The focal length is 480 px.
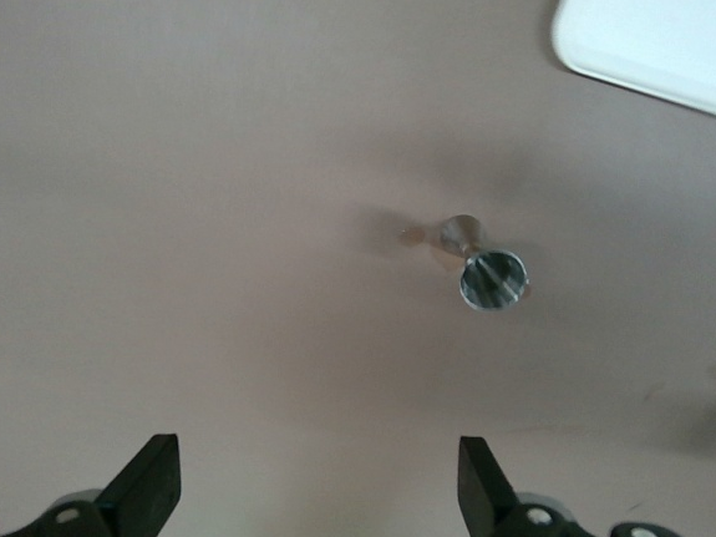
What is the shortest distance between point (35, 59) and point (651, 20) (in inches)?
19.99

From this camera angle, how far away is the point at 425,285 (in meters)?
0.476

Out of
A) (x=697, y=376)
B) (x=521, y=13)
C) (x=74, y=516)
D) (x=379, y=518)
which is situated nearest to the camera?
(x=74, y=516)

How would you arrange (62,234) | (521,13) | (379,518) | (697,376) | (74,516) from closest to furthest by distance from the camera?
(74,516)
(521,13)
(62,234)
(697,376)
(379,518)

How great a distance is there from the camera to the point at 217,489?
0.565 meters

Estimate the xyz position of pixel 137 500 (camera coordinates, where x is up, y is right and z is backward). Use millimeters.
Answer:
(-59, -56, -119)

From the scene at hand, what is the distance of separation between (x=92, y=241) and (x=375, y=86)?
30.3cm

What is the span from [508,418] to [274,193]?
347mm

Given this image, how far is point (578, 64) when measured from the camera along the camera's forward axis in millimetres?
403

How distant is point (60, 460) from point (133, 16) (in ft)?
1.603

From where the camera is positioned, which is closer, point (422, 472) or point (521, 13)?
point (521, 13)

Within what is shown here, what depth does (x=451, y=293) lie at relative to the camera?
47.9 cm

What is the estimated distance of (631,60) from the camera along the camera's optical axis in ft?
1.320

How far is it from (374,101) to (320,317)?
211 mm

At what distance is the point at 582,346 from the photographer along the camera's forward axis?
1.636ft

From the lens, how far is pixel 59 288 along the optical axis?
1.563ft

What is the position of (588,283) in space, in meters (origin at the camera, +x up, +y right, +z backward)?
(-0.015, 0.225, -0.474)

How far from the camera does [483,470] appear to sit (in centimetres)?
12.6

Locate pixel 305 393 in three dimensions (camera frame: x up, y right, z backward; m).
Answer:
(-0.135, -0.057, -0.519)

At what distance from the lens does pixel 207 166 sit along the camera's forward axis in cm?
43.6

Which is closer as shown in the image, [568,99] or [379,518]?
[568,99]

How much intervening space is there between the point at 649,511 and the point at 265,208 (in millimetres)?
573
